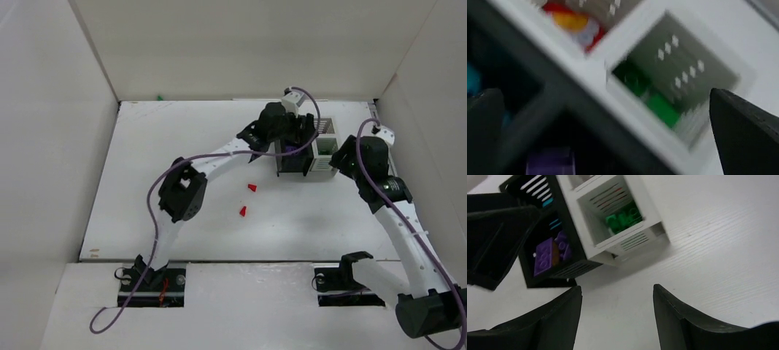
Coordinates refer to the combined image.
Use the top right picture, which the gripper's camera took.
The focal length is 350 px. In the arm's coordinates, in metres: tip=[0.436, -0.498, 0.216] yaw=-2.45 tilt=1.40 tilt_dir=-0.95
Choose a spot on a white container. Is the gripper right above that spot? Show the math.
White container: pixel (624, 49)
Spot straight below the gripper: (558, 151)
Offset right in the picture ≈ 0.031 m
Offset up in the picture ≈ 0.060 m
Picture right, in the arm's axes = (cos(yaw), sin(yaw)) = (cos(-2.45), sin(-2.45)) = (-0.770, -0.638)
Picture up, in the arm's axes = (-sin(yaw), cos(yaw)) = (0.638, -0.770)
Move = offset right * picture right + offset up * picture up = 0.031 * (-0.770, -0.638) + 0.060 * (0.638, -0.770) = (0.014, -0.066) m
Target = tip + move = (0.436, -0.498) + (0.014, -0.066) = (0.450, -0.564) m
Length of the move = sqrt(0.014^2 + (-0.066)^2) = 0.067 m
Lined up (within 0.02 m)? 0.067 >= 0.02, so no
